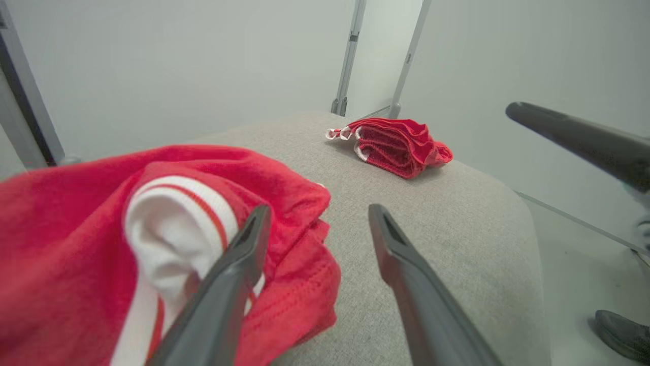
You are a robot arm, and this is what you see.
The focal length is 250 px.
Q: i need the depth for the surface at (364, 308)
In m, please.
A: 0.188 metres
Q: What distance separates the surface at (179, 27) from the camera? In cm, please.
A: 53.6 centimetres
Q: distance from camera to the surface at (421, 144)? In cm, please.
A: 33.1 centimetres
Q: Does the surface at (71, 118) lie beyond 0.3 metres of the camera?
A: yes
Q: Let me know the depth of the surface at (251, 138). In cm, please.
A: 39.7 centimetres
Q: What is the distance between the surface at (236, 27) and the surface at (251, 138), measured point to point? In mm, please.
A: 435 millimetres
